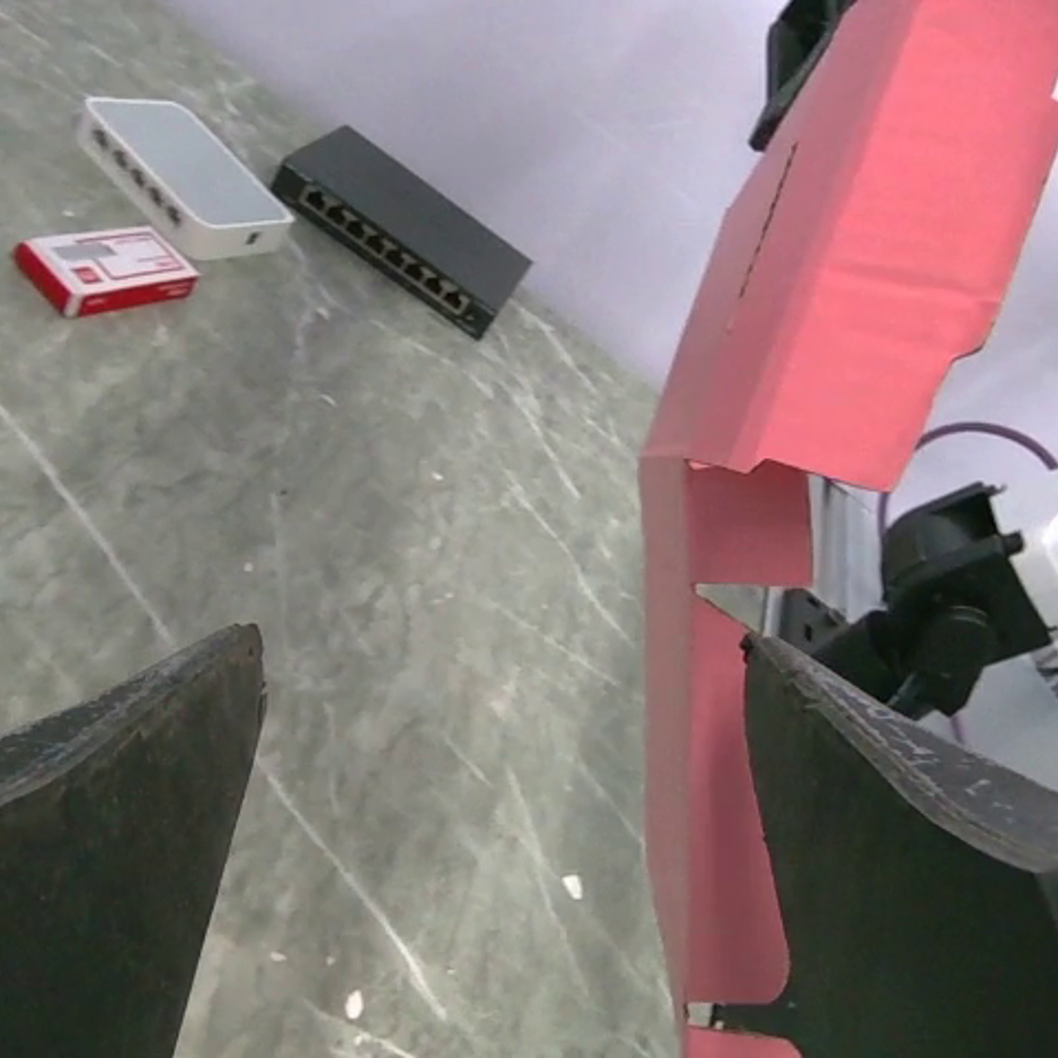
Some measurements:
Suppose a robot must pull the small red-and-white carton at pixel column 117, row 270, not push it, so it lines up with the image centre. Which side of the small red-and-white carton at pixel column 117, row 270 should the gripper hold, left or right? right
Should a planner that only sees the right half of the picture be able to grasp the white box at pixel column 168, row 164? no
